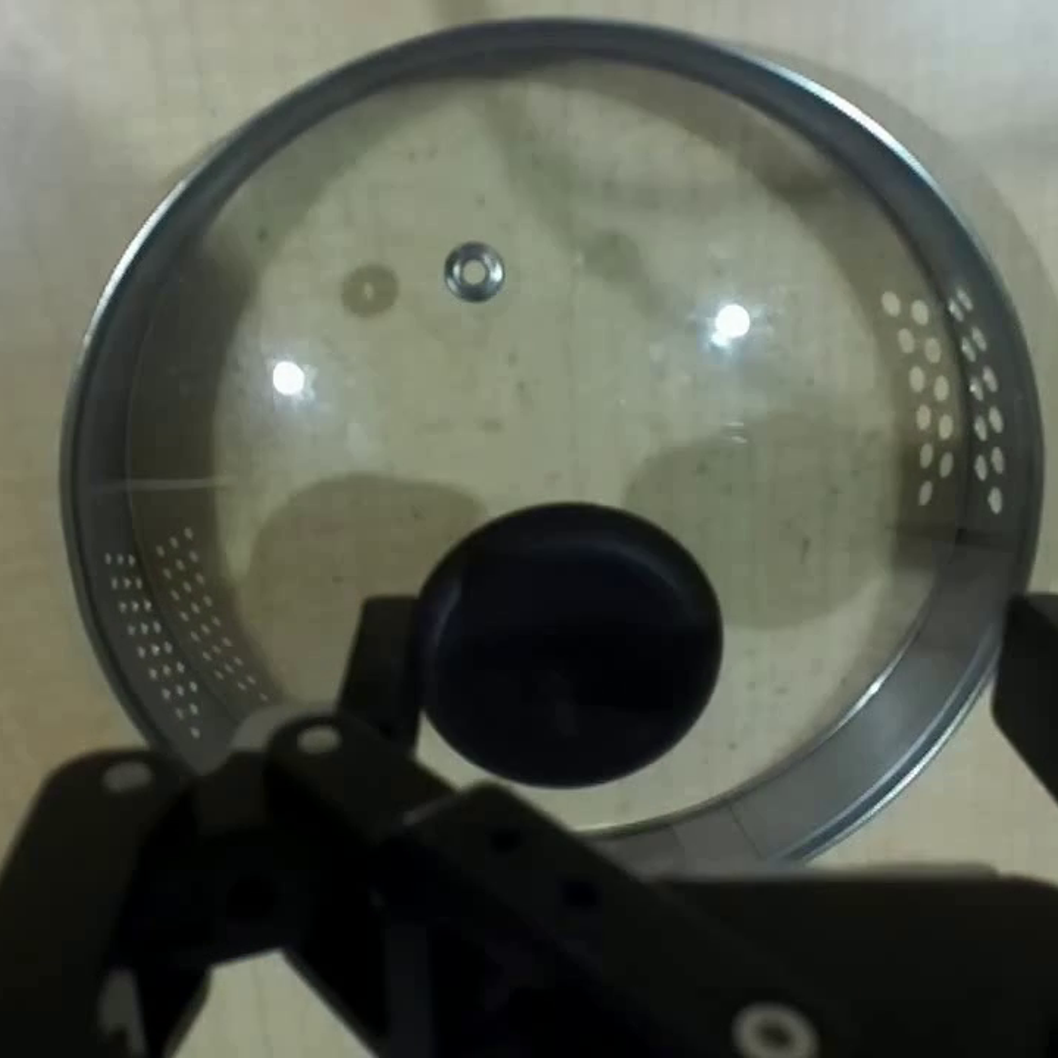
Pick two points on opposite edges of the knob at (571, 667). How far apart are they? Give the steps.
True span ≈ 5.0 cm
Endpoints: (561, 504), (579, 787)
Apparent span = sqrt((579 - 561)^2 + (787 - 504)^2) = 284 px
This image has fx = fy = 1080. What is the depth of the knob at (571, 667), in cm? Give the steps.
Distance = focal length * true span / apparent span = 1080 * 5.0 / 284 = 19.0 cm
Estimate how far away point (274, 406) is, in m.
0.249
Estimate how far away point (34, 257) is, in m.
0.238
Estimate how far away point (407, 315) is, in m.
0.242
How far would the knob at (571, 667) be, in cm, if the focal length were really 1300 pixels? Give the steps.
Distance = focal length * true span / apparent span = 1300 * 5.0 / 284 = 22.9 cm
